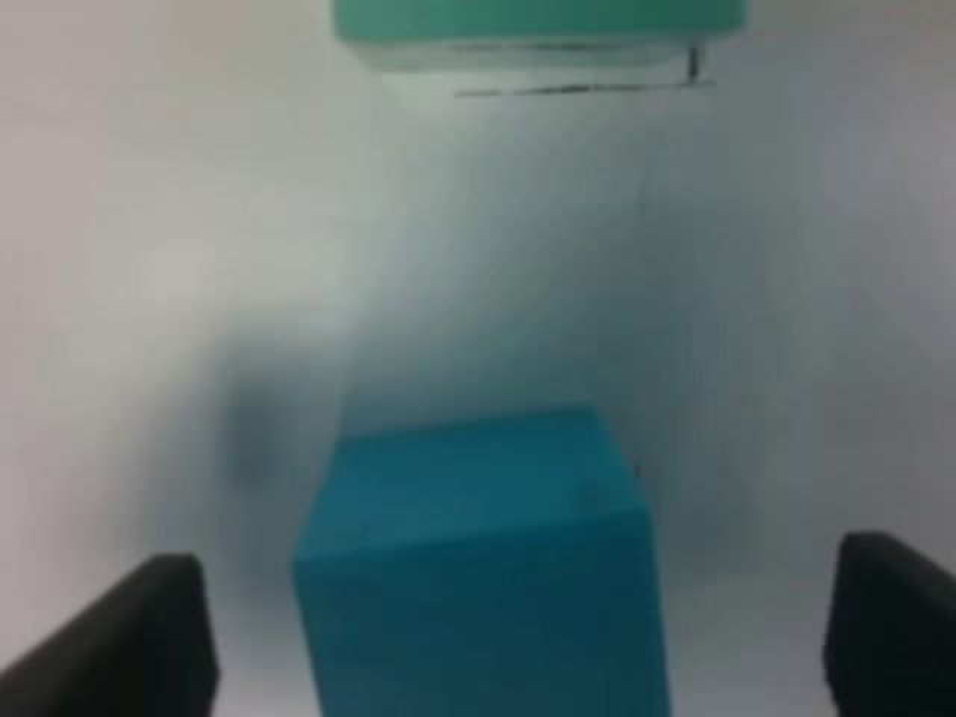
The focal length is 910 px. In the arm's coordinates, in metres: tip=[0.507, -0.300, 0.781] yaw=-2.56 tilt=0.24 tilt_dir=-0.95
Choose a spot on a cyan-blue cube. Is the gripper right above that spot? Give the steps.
Cyan-blue cube: pixel (478, 568)
Where the gripper would land: (500, 586)
Offset right in the image ≈ -0.004 m
Offset up in the image ≈ 0.009 m
Image right, in the arm's axes = (cos(yaw), sin(yaw)) = (cos(-2.56), sin(-2.56)) = (-0.836, -0.549)
Image up, in the arm's axes = (-sin(yaw), cos(yaw)) = (0.549, -0.836)
Move = offset right × image right + offset up × image up = -0.004 × (-0.836, -0.549) + 0.009 × (0.549, -0.836) = (0.008, -0.005) m
Goal = tip + move = (0.507, -0.300) + (0.008, -0.005) = (0.515, -0.305) m
Length of the move = √(0.008² + (-0.005)²) = 0.009 m
Lined up (within 0.02 m)? 0.009 < 0.02, so yes
